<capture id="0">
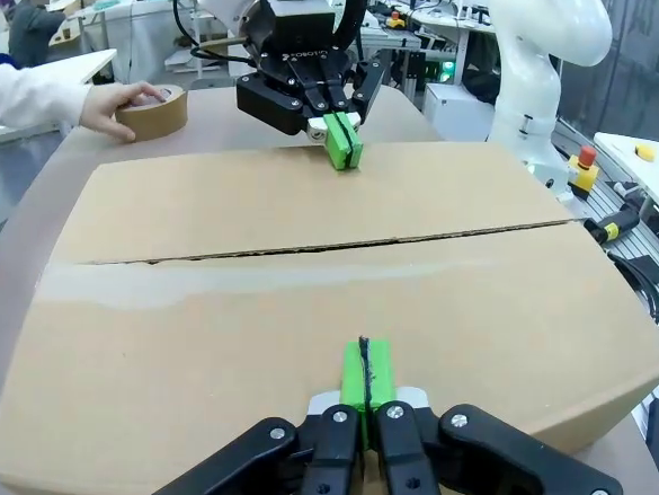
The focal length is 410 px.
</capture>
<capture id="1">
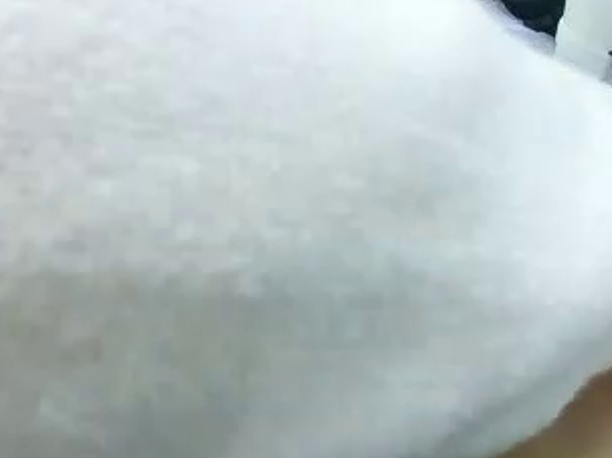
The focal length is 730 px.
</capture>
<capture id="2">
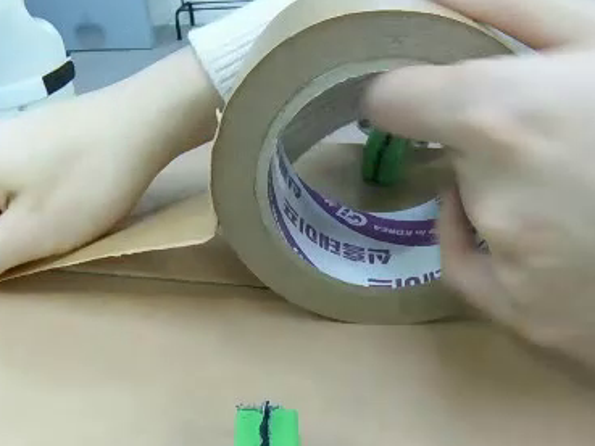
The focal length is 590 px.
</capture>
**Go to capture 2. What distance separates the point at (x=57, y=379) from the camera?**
roughly 18.7 cm

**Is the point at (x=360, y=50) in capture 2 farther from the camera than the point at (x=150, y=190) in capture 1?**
yes

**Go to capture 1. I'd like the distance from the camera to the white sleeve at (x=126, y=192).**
roughly 7.1 cm

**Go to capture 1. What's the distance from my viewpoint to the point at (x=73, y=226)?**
roughly 6.9 cm

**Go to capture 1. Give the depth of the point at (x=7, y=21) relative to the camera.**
roughly 6.8 cm

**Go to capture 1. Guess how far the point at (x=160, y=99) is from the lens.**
roughly 7.3 cm

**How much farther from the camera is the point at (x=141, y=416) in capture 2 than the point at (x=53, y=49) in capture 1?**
10.4 cm

